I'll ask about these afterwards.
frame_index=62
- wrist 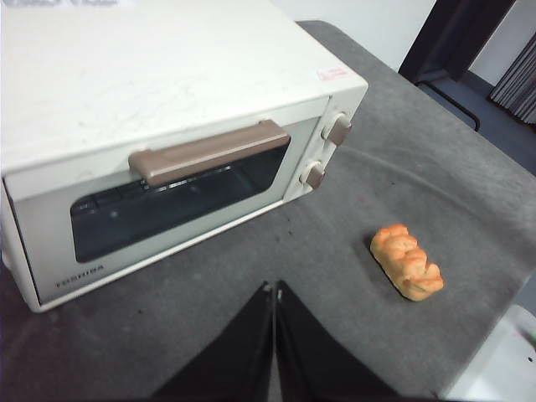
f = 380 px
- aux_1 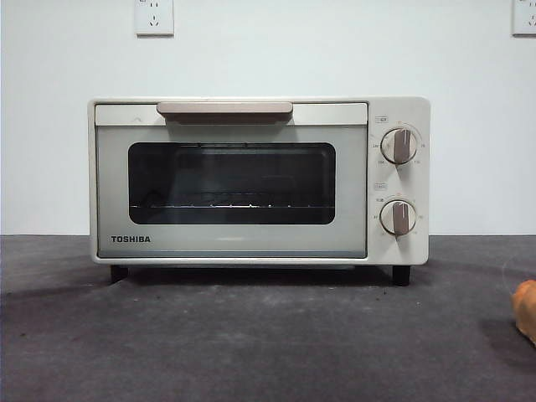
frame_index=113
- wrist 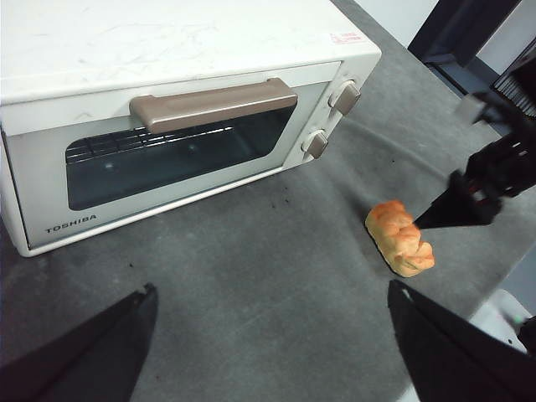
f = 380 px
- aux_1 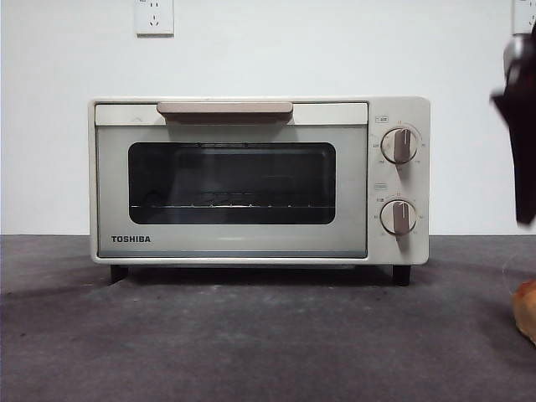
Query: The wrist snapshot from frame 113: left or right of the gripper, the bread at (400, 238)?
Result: right
